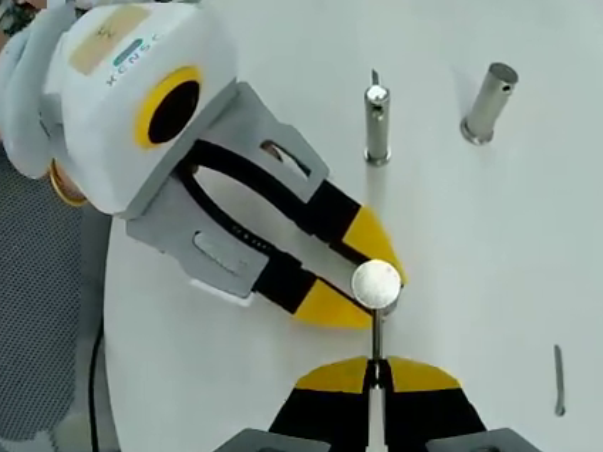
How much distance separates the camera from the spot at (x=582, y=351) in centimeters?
12.1 centimeters

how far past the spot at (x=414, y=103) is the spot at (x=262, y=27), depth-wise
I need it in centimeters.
7.4 centimeters

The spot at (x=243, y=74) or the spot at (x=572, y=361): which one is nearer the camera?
the spot at (x=572, y=361)

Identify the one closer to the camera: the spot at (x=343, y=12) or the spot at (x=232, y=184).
the spot at (x=232, y=184)

